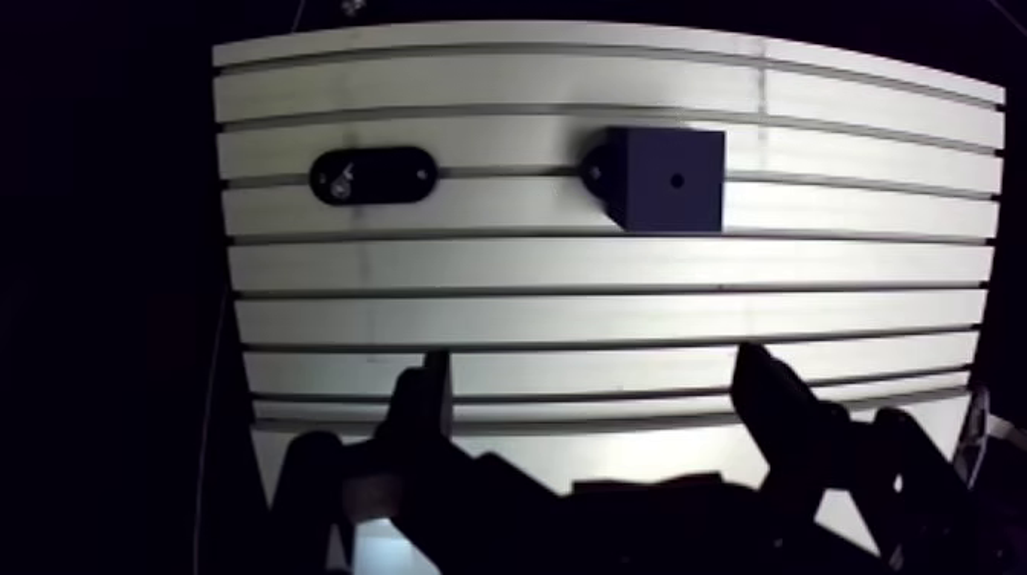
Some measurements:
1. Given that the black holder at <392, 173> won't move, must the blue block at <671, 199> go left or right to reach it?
left
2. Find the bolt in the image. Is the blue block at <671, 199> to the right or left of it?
right
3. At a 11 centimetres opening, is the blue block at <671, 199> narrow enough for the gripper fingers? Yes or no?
yes
